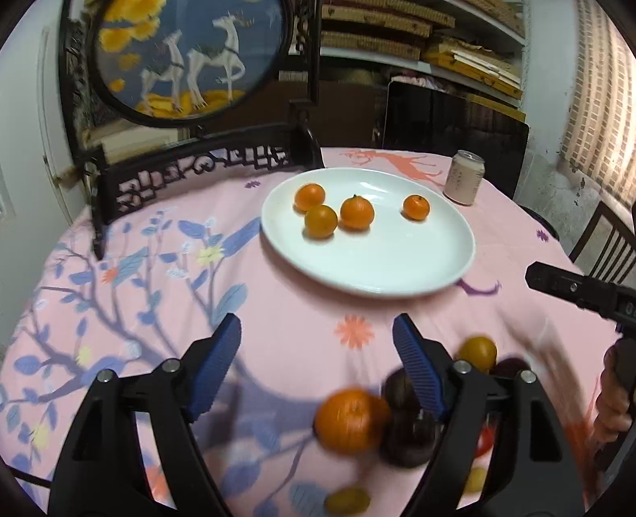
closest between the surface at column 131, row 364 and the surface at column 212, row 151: The surface at column 131, row 364
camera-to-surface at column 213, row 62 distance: 24.8 cm
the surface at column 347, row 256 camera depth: 26.7 cm
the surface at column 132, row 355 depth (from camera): 16.0 cm
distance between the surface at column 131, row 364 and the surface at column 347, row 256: 23.9 cm
